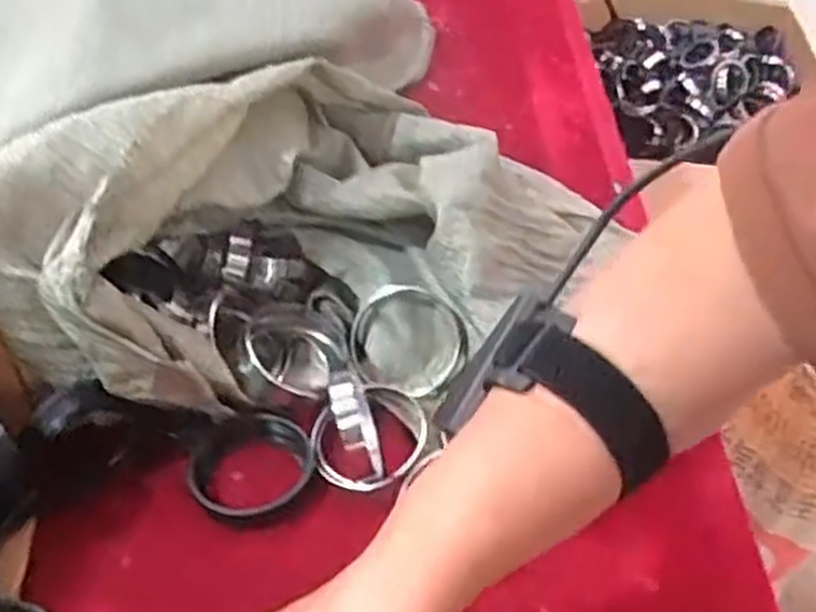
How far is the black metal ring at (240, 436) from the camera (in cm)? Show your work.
Endpoints: (188, 465), (316, 465)
Physical size ≈ 7.5 cm
Size in the image = 316 - 188 = 128 px
Focal length ≈ 850 px
Distance from the camera = focal length × physical size / size in the image = 850 × 7.5 / 128 = 49.8 cm
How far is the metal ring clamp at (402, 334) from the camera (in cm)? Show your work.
Endpoints: (350, 341), (467, 341)
Physical size ≈ 7.6 cm
Size in the image = 467 - 350 = 117 px
Distance from the camera = focal length × physical size / size in the image = 850 × 7.6 / 117 = 55.2 cm
